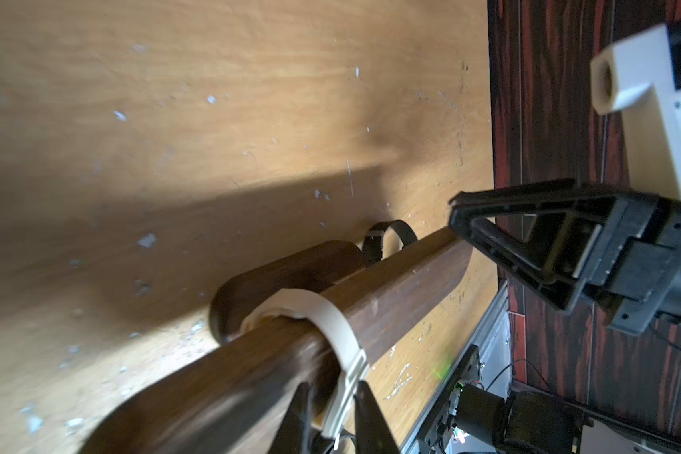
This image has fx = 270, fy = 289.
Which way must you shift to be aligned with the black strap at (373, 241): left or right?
right
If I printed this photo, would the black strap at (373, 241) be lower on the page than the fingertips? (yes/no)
No
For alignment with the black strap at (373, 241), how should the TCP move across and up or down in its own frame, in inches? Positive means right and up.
(1.7, -1.0)
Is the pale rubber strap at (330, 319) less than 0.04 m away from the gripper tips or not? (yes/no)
Yes
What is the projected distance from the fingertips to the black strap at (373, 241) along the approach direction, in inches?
6.4
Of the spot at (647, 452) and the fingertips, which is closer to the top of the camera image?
The fingertips
